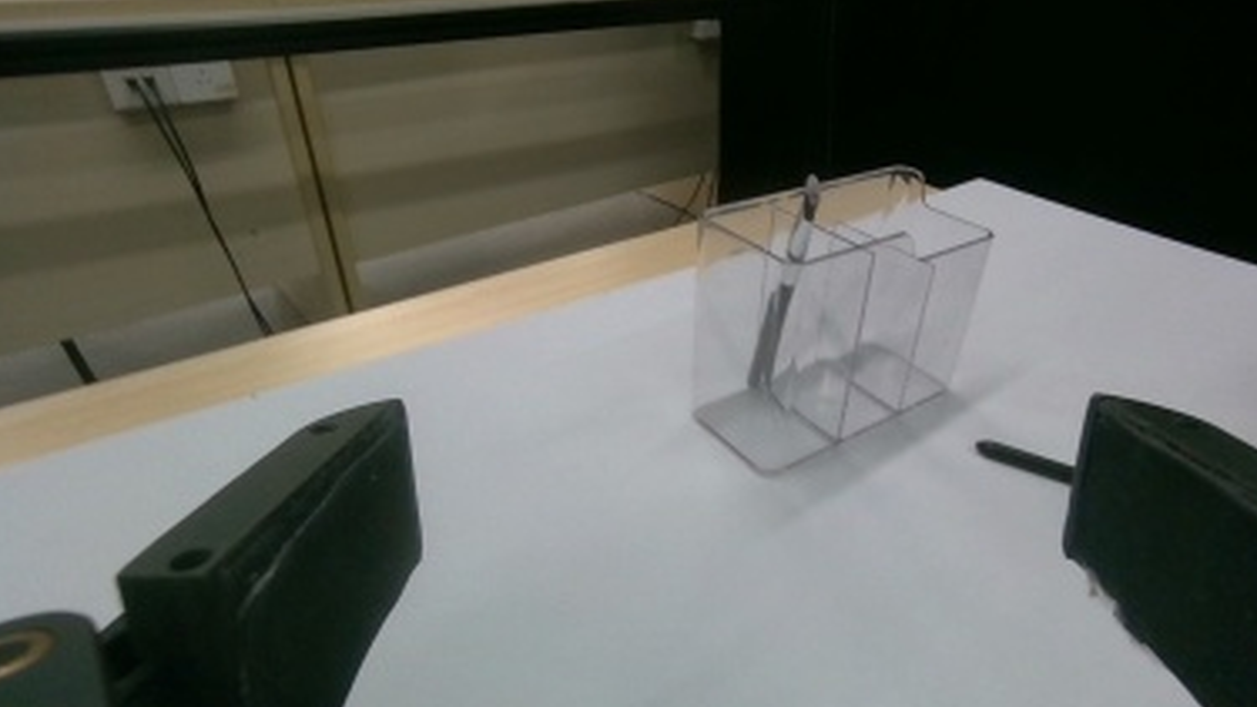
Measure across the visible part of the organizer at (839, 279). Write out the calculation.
Physical span ≈ 13.5 cm
Edges: (694, 351), (978, 286)
Span in pixels = √((978 - 694)² + (351 - 286)²) = 291 px
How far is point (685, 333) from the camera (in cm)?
41.3
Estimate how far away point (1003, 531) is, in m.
0.290
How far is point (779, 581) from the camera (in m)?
0.266
